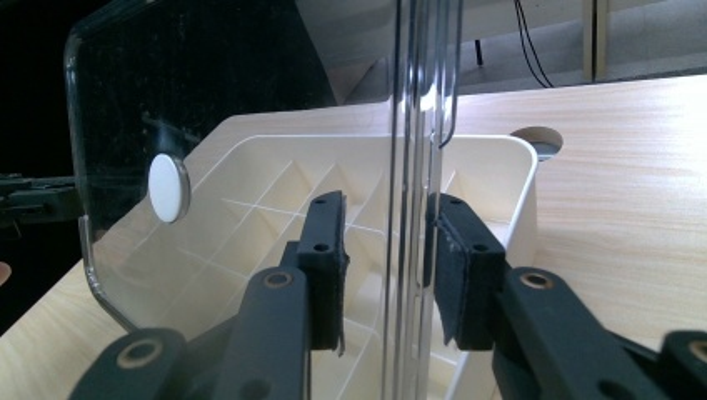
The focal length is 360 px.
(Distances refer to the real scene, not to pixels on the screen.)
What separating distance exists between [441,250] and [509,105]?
32.4 cm

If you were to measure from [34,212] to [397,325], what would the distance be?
0.30 m

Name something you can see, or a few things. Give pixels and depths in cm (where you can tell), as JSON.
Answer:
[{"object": "disc", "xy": [167, 187]}, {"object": "tray", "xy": [522, 209], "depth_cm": 18.4}]

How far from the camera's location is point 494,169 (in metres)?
0.24

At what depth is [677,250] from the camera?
0.679 ft

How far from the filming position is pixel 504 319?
0.07m

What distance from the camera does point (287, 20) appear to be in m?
0.14

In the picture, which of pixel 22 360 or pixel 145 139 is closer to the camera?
pixel 145 139

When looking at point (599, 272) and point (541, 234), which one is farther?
point (541, 234)

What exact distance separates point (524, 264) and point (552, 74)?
1.42m

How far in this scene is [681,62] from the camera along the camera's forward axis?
116.2 cm

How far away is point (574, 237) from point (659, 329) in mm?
68

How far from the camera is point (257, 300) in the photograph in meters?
0.06

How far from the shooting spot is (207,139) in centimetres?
19.5

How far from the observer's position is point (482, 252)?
0.07 meters

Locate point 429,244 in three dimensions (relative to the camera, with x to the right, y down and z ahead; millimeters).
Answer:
(18, 11, 86)

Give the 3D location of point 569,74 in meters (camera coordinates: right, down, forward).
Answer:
(0.797, -0.462, 1.324)

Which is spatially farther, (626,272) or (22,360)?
(22,360)
